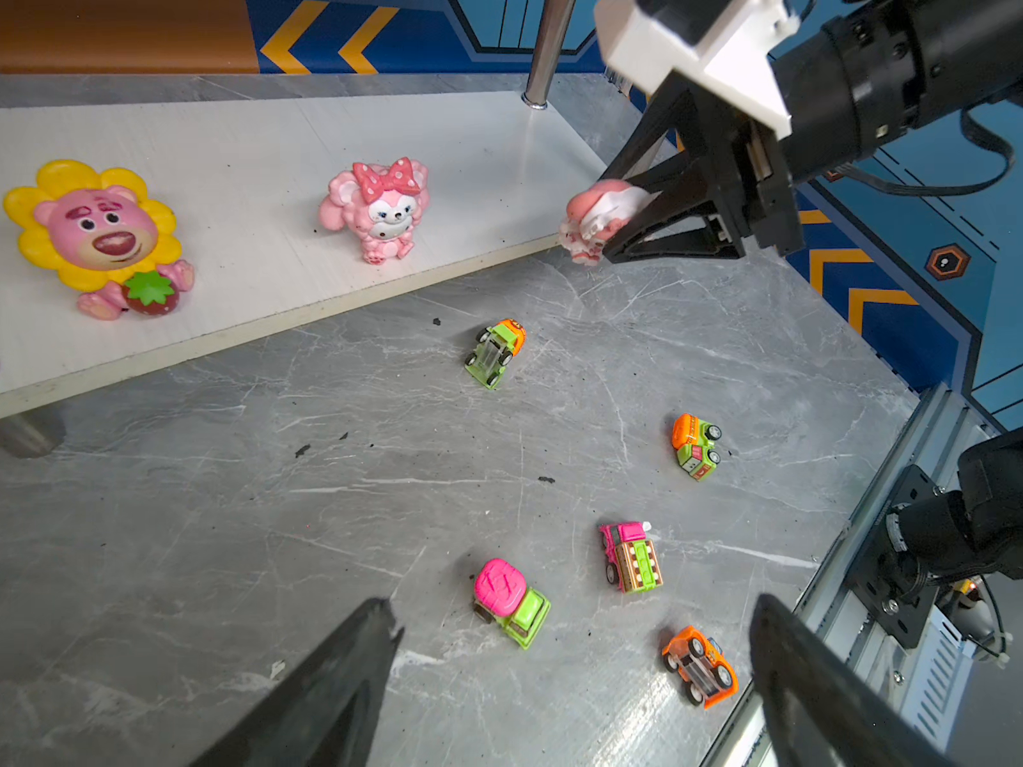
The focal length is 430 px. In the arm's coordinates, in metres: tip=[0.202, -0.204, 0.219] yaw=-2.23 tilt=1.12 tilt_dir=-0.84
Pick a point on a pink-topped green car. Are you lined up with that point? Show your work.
Pink-topped green car: pixel (511, 601)
Where the gripper would land if lowered vertically: (444, 678)
Gap right in the picture: about 0.029 m
Gap up in the picture: about 0.035 m
Picture right, in the arm's axes = (cos(yaw), sin(yaw)) = (cos(-2.23), sin(-2.23)) = (-0.612, -0.790)
Picture up, in the arm's axes = (-sin(yaw), cos(yaw)) = (0.790, -0.612)
Move = gap right * picture right + gap up * picture up = 0.029 * (-0.612, -0.790) + 0.035 * (0.790, -0.612) = (0.010, -0.044) m
Target = tip + move = (0.202, -0.204) + (0.010, -0.044) = (0.212, -0.248) m
Length of the move = sqrt(0.010^2 + (-0.044)^2) = 0.045 m
Lined up (within 0.02 m)? 0.045 >= 0.02, so no
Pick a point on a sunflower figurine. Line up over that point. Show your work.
Sunflower figurine: pixel (95, 233)
Where the gripper would land if lowered vertically: (444, 678)
Gap right in the picture: about -0.198 m
Gap up in the picture: about 0.158 m
Picture right, in the arm's axes = (cos(yaw), sin(yaw)) = (cos(-2.23), sin(-2.23)) = (-0.612, -0.790)
Picture up, in the arm's axes = (-sin(yaw), cos(yaw)) = (0.790, -0.612)
Move = gap right * picture right + gap up * picture up = -0.198 * (-0.612, -0.790) + 0.158 * (0.790, -0.612) = (0.246, 0.060) m
Target = tip + move = (0.202, -0.204) + (0.246, 0.060) = (0.448, -0.144) m
Length of the move = sqrt(0.246^2 + 0.060^2) = 0.253 m
Already lined up (within 0.02 m)? 0.253 >= 0.02, so no
